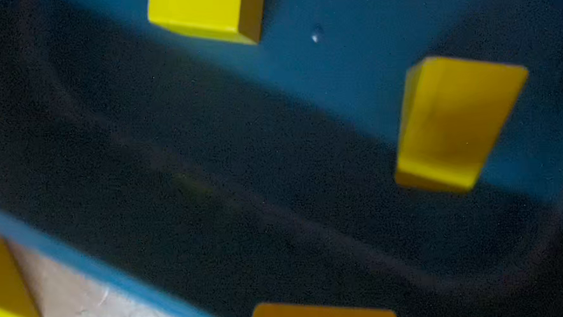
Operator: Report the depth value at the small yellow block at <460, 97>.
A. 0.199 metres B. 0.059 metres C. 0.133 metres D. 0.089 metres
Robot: C
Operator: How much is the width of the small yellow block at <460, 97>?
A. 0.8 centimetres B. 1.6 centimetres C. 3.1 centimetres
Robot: C
